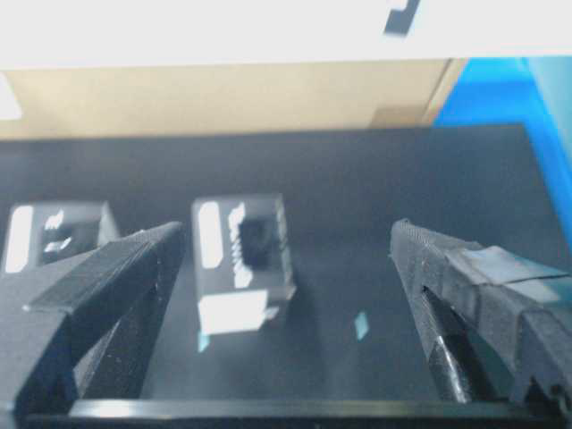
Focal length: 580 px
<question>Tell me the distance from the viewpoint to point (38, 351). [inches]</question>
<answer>Around 3.0 in</answer>
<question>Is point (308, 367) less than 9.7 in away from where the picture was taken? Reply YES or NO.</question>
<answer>NO</answer>
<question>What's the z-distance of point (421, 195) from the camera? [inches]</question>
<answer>Around 15.9 in</answer>
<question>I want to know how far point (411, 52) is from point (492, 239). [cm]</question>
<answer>Around 14.0 cm</answer>
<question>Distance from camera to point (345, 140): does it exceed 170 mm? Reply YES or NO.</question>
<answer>YES</answer>
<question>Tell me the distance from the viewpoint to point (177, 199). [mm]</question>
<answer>Around 388 mm</answer>
